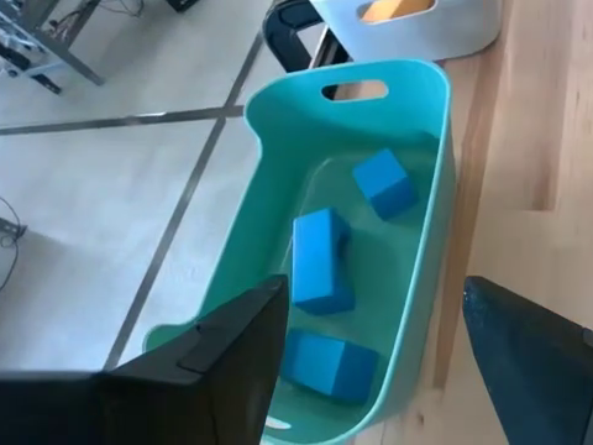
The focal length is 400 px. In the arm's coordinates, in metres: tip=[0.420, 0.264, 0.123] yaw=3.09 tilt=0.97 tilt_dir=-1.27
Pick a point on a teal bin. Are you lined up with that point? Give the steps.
Teal bin: at (424, 247)
Going straight down, the gripper lands at: (479, 376)
Offset right in the image ≈ -0.001 m
Offset up in the image ≈ 0.039 m
Image right, in the arm's axes = (cos(yaw), sin(yaw)) = (cos(3.09), sin(3.09)) = (-0.999, 0.052)
Image up, in the arm's axes = (-sin(yaw), cos(yaw)) = (-0.052, -0.999)
Move = offset right × image right + offset up × image up = -0.001 × (-0.999, 0.052) + 0.039 × (-0.052, -0.999) = (-0.001, -0.039) m
Target = tip + move = (0.420, 0.264) + (-0.001, -0.039) = (0.419, 0.225) m
Length of the move = √((-0.001)² + (-0.039)²) = 0.039 m
Lined up (within 0.02 m)? 0.039 ≥ 0.02, so no
